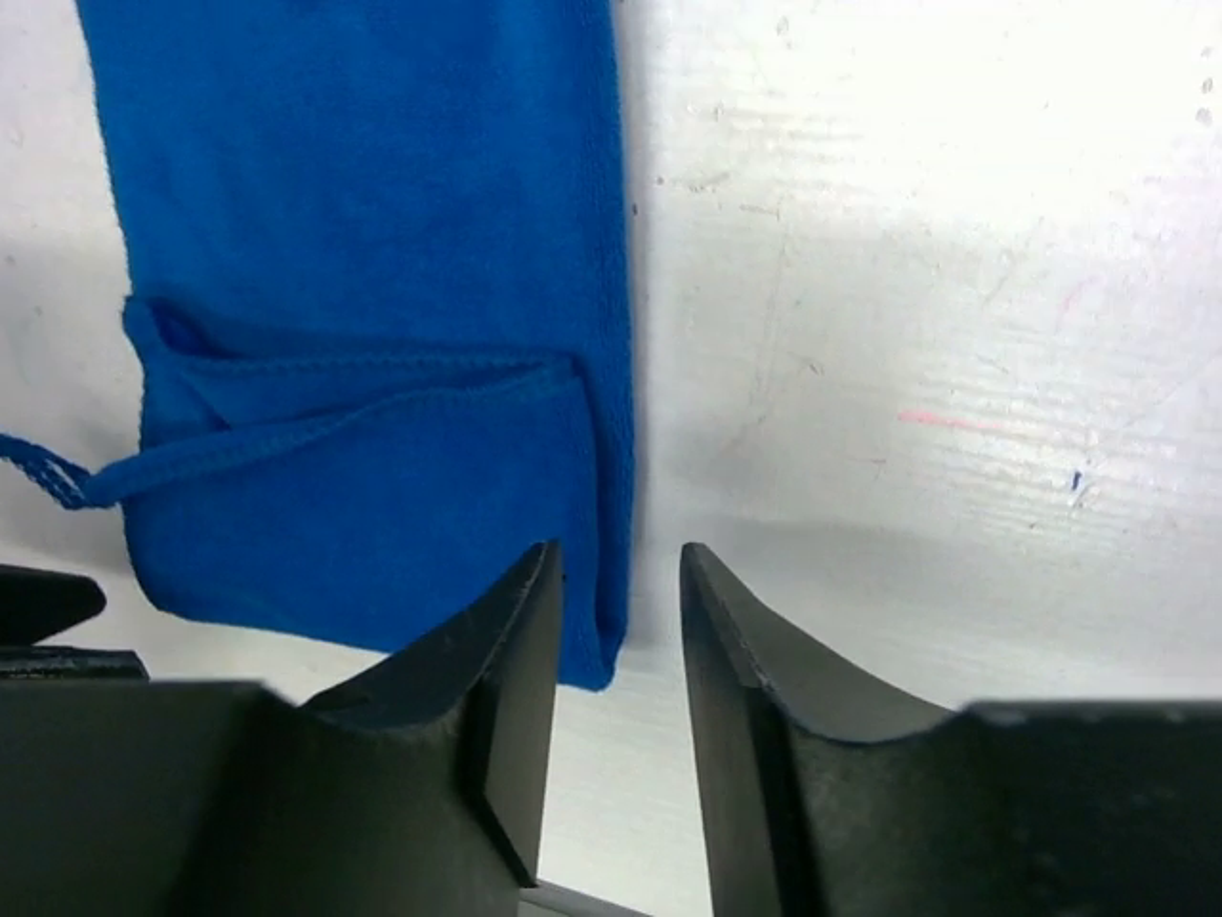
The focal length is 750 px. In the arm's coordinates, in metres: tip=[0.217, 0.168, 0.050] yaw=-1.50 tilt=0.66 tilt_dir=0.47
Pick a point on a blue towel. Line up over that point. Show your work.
Blue towel: pixel (371, 190)
Spot straight below the gripper: (670, 498)
Error right in the image ≈ -0.075 m
Error up in the image ≈ 0.073 m
Image right, in the arm's axes = (cos(yaw), sin(yaw)) = (cos(-1.50), sin(-1.50)) = (0.071, -0.997)
Image up, in the arm's axes = (-sin(yaw), cos(yaw)) = (0.997, 0.071)
Move = error right · image right + error up · image up = -0.075 · (0.071, -0.997) + 0.073 · (0.997, 0.071) = (0.067, 0.080) m
New position = tip + move = (0.217, 0.168) + (0.067, 0.080) = (0.284, 0.248) m
Distance to move = √(0.067² + 0.080²) = 0.104 m
Already lined up (within 0.02 m)? 0.104 ≥ 0.02, so no
